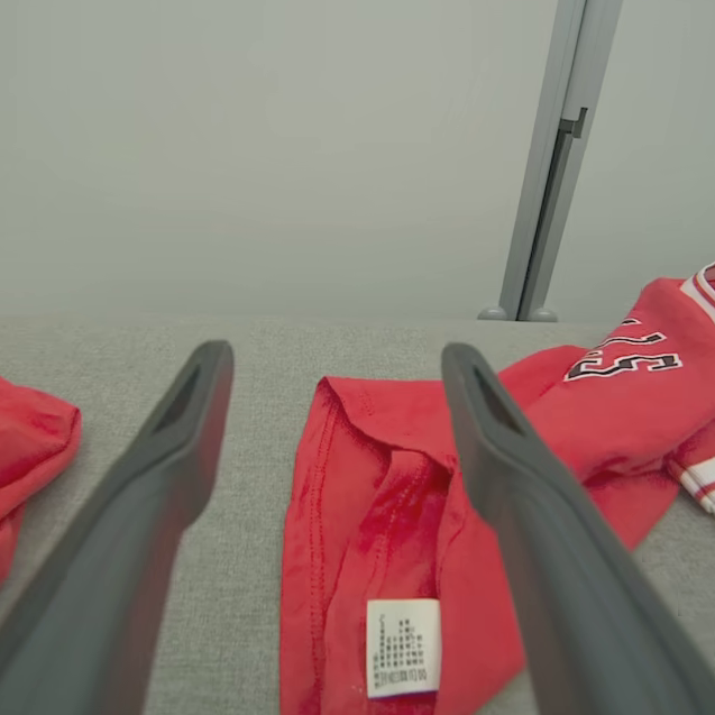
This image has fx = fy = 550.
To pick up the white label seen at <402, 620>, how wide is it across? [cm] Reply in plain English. The width across the white label seen at <402, 620> works out to 2.4 centimetres.
